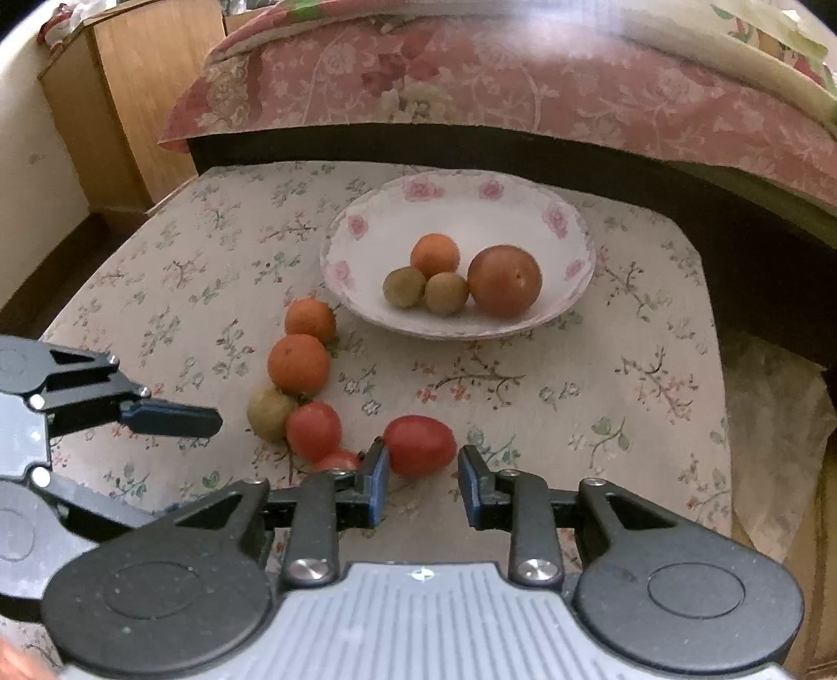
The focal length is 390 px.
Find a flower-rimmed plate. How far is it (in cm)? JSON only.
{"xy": [481, 208], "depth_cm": 29.6}
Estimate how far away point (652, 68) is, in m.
0.217
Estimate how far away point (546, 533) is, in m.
0.067
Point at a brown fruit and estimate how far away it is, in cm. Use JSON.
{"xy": [504, 277], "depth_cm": 20.6}
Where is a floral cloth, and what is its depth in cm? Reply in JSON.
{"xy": [614, 391], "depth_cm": 20.2}
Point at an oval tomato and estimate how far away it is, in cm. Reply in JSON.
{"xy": [419, 442], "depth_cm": 14.6}
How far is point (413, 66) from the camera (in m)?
0.293
